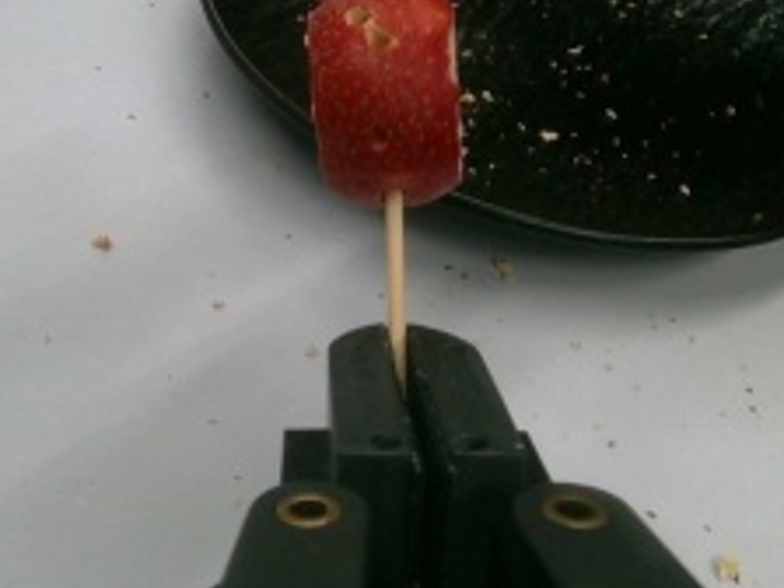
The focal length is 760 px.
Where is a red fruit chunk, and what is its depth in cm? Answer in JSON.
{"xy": [383, 57], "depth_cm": 9.4}
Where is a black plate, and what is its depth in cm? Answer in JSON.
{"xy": [677, 110], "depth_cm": 22.7}
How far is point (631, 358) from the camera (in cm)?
17.9
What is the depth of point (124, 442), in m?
0.150
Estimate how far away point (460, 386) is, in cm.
9.0
